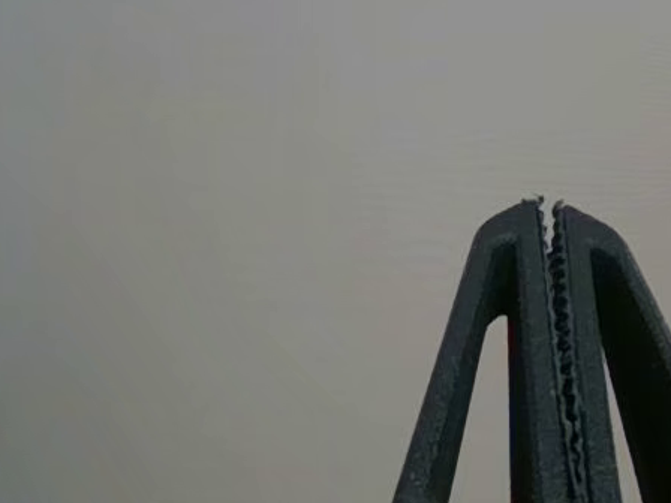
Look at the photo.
- pixel (274, 181) further than 39 centimetres from cam
- yes
- what is distance of pixel (12, 295) to the camera
Give it in centimeters.
- ~61.6 centimetres
- distance camera pixel (325, 130)
Give it in centimeters.
- ~53.3 centimetres
- Guess how far pixel (44, 24) is from the lens. Give it in centimeters.
- ~51.3 centimetres
- the camera and pixel (288, 44) more than 21 centimetres apart?
- yes
